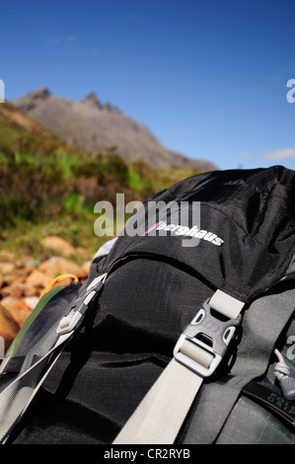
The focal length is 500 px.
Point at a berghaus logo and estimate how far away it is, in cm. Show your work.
Pixel: (187, 232)
Opposite edges: (152, 225), (223, 240)
Apparent size = sqrt((223 - 152)**2 + (240 - 225)**2) = 73 px
Physical size ~ 7.2 cm
Distance = focal length * physical size / apparent size = 500 * 7.2 / 73 = 49.3 cm
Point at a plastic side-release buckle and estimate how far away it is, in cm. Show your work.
Pixel: (205, 341)
Opposite edges: (188, 367), (221, 315)
Apparent size = sqrt((221 - 188)**2 + (367 - 315)**2) = 62 px
Physical size ~ 5.1 cm
Distance = focal length * physical size / apparent size = 500 * 5.1 / 62 = 41.1 cm
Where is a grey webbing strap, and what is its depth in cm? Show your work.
Pixel: (175, 387)
Opposite edges: (139, 442), (232, 298)
Apparent size = sqrt((232 - 139)**2 + (442 - 298)**2) = 171 px
Physical size ~ 13.5 cm
Distance = focal length * physical size / apparent size = 500 * 13.5 / 171 = 39.5 cm
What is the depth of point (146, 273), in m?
0.476
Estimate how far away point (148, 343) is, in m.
0.451
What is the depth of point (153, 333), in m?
0.447
